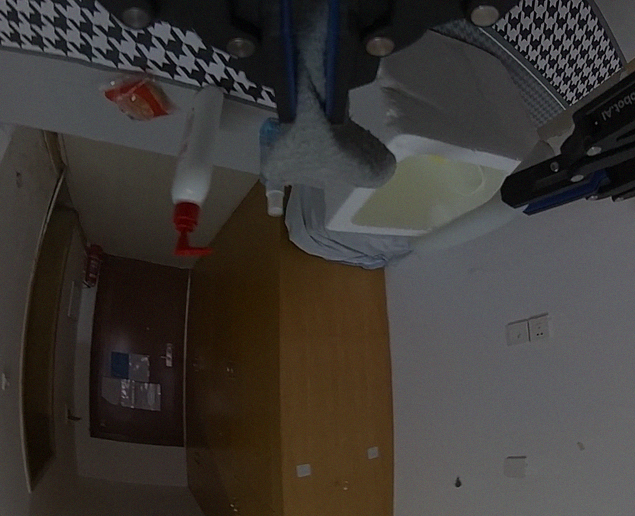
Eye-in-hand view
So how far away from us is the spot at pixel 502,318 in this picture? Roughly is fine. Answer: 115 cm
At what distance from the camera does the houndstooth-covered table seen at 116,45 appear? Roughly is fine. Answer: 27 cm
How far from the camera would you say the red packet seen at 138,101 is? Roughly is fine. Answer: 34 cm
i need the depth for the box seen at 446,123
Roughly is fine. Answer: 23 cm
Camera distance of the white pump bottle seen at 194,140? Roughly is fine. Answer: 33 cm
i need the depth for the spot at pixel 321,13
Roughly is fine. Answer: 8 cm
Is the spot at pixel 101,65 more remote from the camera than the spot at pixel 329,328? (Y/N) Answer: N
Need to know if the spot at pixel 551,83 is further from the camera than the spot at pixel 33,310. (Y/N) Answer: N
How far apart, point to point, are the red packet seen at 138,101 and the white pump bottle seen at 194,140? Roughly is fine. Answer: 10 cm
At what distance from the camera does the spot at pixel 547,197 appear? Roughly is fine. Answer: 15 cm
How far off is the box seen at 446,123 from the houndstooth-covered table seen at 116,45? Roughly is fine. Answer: 35 cm
